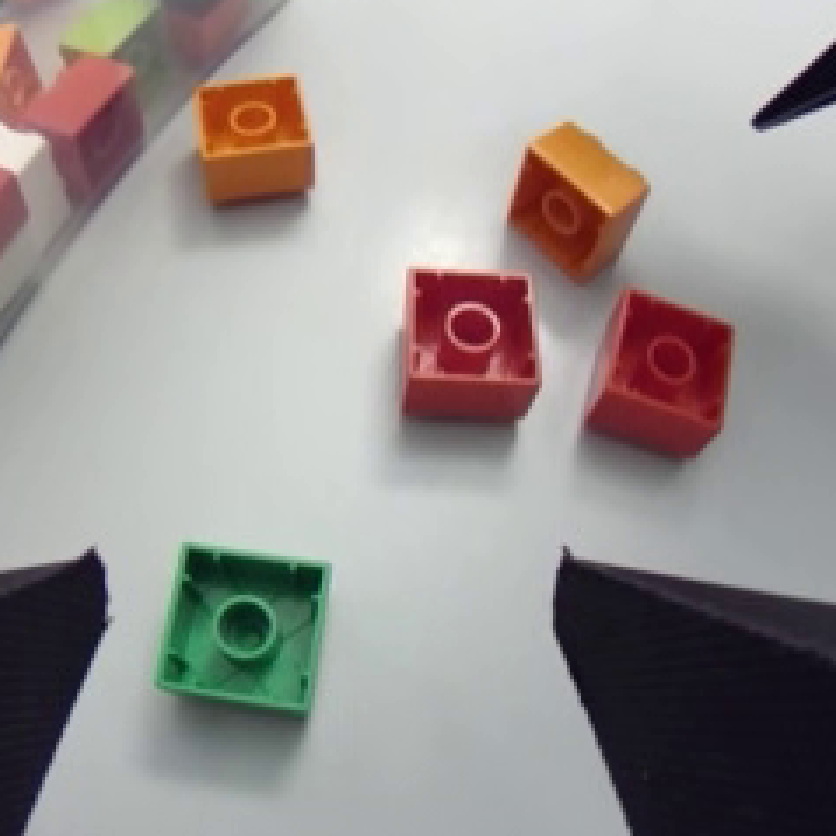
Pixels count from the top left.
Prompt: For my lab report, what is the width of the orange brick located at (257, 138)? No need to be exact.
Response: 32 mm

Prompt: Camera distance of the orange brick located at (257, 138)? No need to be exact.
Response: 220 mm

